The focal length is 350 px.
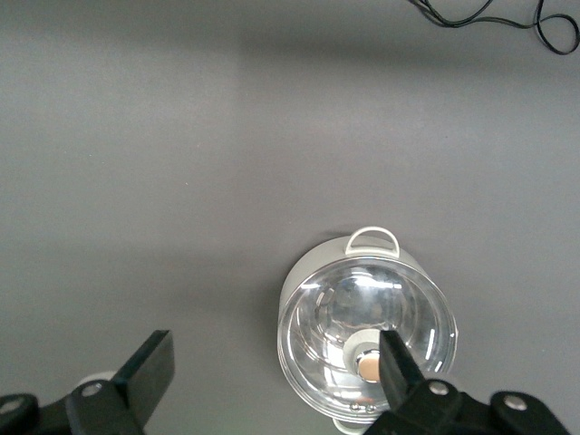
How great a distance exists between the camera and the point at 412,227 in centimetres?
57.7

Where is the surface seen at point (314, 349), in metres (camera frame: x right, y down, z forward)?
(0.034, 0.206, 0.552)

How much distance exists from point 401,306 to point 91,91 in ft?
1.979

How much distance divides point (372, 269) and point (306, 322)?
0.136 metres

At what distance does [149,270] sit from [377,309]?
1.282 ft

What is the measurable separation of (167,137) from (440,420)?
22.05 inches

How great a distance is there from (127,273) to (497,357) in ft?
2.167

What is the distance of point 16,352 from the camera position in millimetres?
624

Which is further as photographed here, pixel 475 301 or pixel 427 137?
pixel 475 301

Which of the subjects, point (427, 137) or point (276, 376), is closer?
point (427, 137)

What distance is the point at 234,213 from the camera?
0.579m

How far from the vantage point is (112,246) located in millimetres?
592

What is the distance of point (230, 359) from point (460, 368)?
407 mm

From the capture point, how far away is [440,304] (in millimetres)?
472

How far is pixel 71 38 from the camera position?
1.777ft

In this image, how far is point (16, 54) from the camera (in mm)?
547

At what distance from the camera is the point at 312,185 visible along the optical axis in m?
0.570

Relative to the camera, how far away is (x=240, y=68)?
0.544m

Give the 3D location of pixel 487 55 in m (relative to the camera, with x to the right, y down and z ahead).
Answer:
(0.300, -0.251, 0.535)

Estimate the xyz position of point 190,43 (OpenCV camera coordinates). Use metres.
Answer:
(-0.158, -0.271, 0.540)

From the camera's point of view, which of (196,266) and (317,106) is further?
(196,266)
